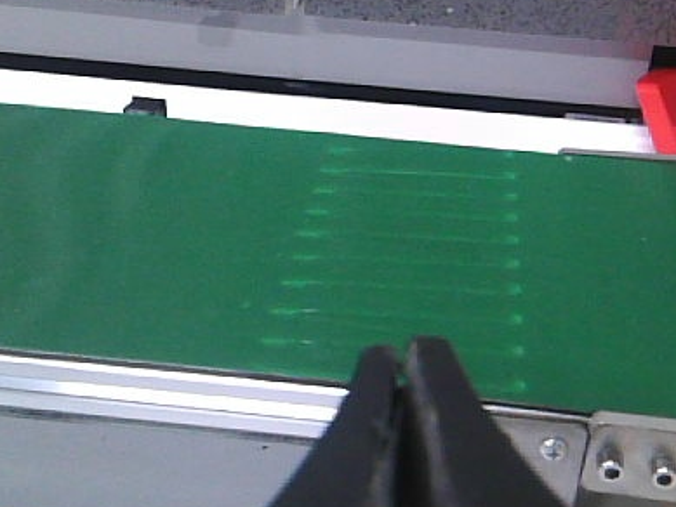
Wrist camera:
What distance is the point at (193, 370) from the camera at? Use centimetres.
25.7
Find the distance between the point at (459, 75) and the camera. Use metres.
0.538
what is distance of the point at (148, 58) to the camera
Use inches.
22.4
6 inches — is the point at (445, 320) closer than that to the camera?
No
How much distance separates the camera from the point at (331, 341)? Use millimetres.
266
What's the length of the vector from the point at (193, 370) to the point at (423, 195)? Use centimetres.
12.0
